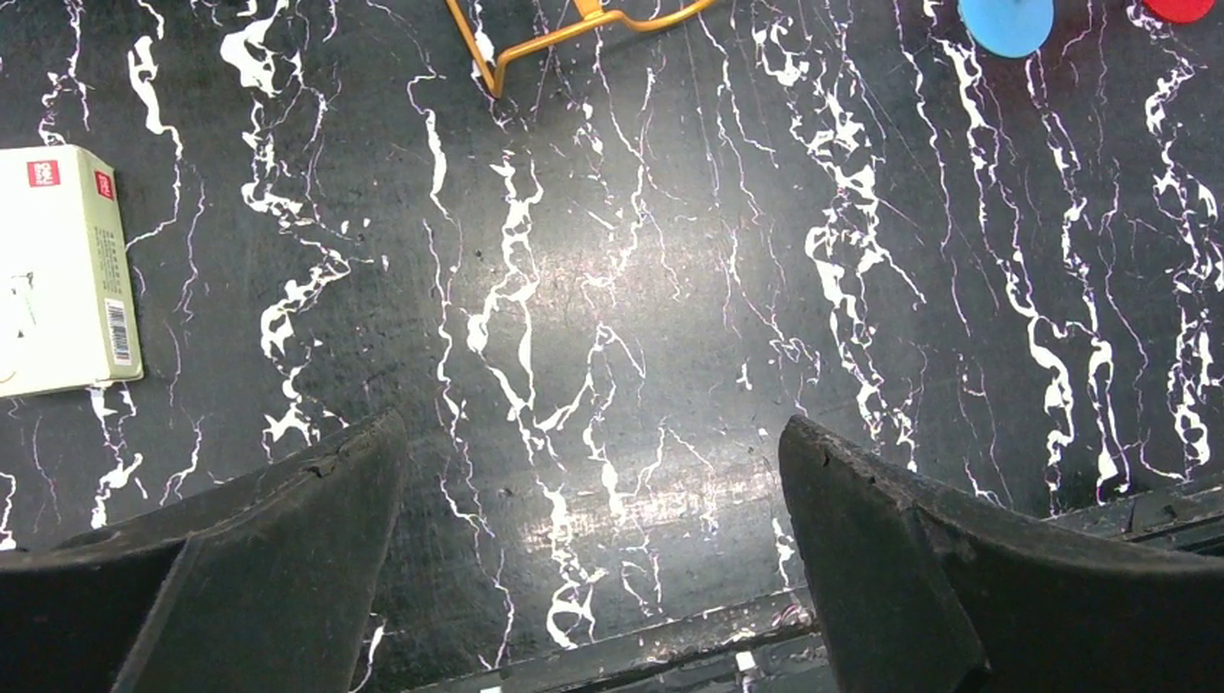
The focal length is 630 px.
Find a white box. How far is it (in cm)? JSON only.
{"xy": [70, 347], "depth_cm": 28.2}
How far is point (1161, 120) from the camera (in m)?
0.446
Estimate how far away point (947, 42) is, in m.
0.418
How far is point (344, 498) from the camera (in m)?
0.113
